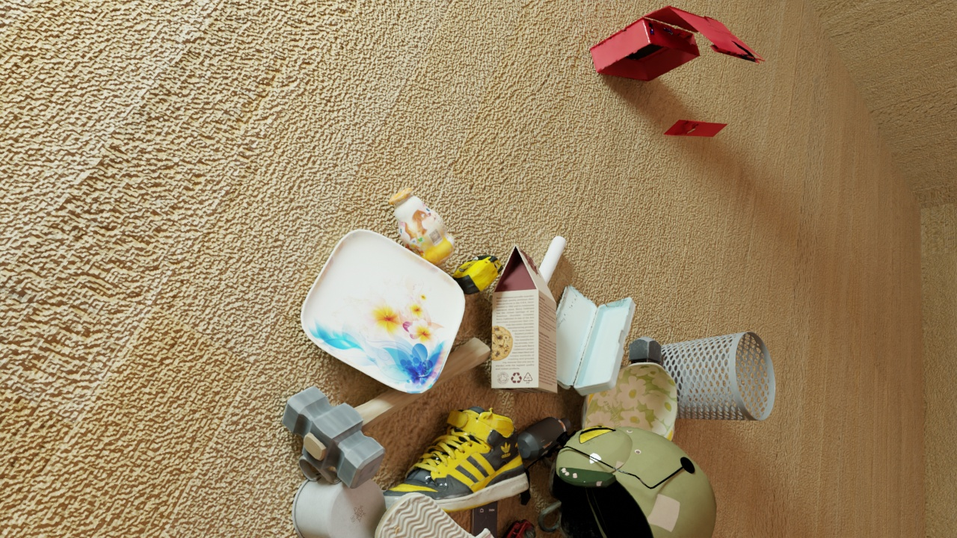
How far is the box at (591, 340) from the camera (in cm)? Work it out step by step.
Edge pixels: (581, 293), (581, 395)
True span across the view ≈ 16.3 cm
Span in pixels = 395 − 293 = 102 px
Focal length ≈ 690 px
Depth = focal length × true span / span in pixels = 690 × 16.3 / 102 = 110.3 cm
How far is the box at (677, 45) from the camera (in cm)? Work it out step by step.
Edge pixels: (594, 67), (746, 44)
True span across the view ≈ 29.0 cm
Span in pixels = √((746 − 594)² + (67 − 44)²) = 154 px
Depth = focal length × true span / span in pixels = 690 × 29.0 / 154 = 129.9 cm
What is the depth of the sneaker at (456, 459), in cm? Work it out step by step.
Edge pixels: (386, 490), (526, 490)
True span across the view ≈ 17.9 cm
Span in pixels = 526 − 386 = 140 px
Depth = focal length × true span / span in pixels = 690 × 17.9 / 140 = 88.2 cm
